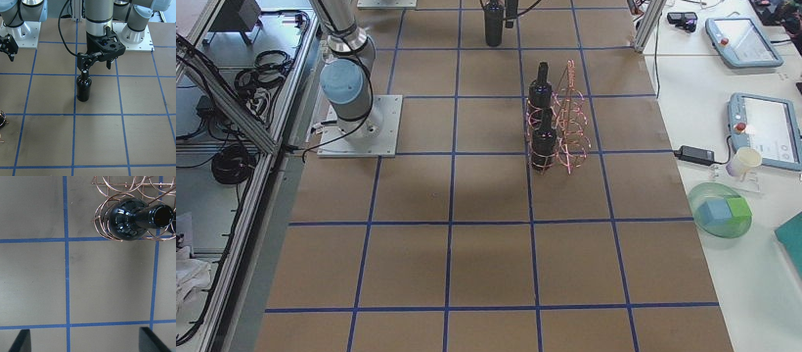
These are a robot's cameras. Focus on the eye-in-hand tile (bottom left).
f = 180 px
The gripper's remaining advance to be level with the basket at [119, 185] is 11.6in.
Aligning the TCP with the basket at [119, 185] requires a shift to the right.
To face the basket at [119, 185] head-on, the arm should shift in its camera frame up.
